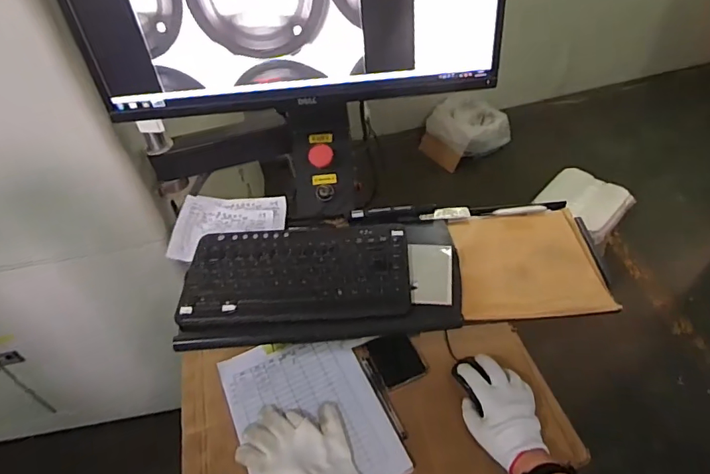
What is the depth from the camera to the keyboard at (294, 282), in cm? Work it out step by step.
Edge pixels: (184, 282), (408, 269)
True size across the line of sight ≈ 32.4 cm
Size in pixels = sqrt((408 - 184)^2 + (282 - 269)^2) = 224 px
Focal length ≈ 480 px
Depth = focal length * true size / size in pixels = 480 * 32.4 / 224 = 69.4 cm
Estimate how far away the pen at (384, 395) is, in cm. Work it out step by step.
Edge pixels: (363, 358), (406, 438)
True size across the line of sight ≈ 14.3 cm
Size in pixels = sqrt((406 - 363)^2 + (438 - 358)^2) = 91 px
Depth = focal length * true size / size in pixels = 480 * 14.3 / 91 = 75.4 cm
